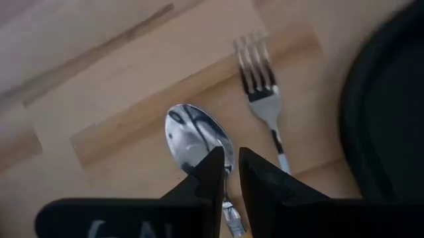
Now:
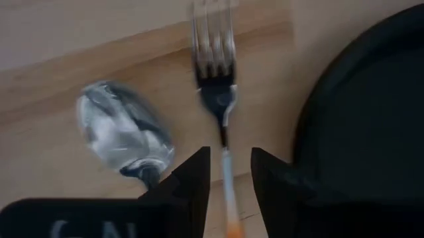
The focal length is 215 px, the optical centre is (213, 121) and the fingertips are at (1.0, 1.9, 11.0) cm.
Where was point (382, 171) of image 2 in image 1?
out of view
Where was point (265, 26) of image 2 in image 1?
[295, 43]
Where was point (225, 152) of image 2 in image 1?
[279, 152]
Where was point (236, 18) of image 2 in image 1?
[270, 43]
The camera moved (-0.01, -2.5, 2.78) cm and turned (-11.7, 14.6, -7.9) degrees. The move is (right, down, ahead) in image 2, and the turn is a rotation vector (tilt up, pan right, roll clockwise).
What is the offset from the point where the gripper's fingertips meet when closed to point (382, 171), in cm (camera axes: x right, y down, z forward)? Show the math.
In image 1: out of view, so can't triangulate
Estimated depth ~ 13.4 cm
Right of the camera ~ 10.7 cm
Down from the camera ~ 3.2 cm
From the fingertips = (right, down, depth) - fingertips = (10.7, 3.2, 13.4) - (1.0, 1.9, 11.0) = (9.7, 1.3, 2.4) cm
Between the fingers? no
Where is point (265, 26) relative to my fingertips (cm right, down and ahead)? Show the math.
In image 1: (295, 43)
Lens distortion: small
Without the rotation = (295, 43) rotated by (11.7, -14.6, 7.9) degrees = (254, 5)
Shift in y = 5 - 26 = -21 px
Pixels from centre = 5 - 121 = -116 px
Depth = (focal length * move down - pixels from centre * move ahead) / shift = (215 * (-2.5) - (-116) * 2.78) / (-21) = (-537.5 - (-322.48)) / (-21) = -215.02 / (-21) = 10.2 cm
Right of the camera = (x - centre x) * depth / focal length = (265 - 213) * 10.2 / 215 = 2.5 cm
Down from the camera = (y - centre y) * depth / focal length = (26 - 121) * 10.2 / 215 = -4.5 cm
From the fingertips = (right, down, depth) - fingertips = (2.5, -4.5, 10.2) - (1.0, 1.9, 11.0) = (1.5, -6.4, -0.8) cm
Between the fingers? no
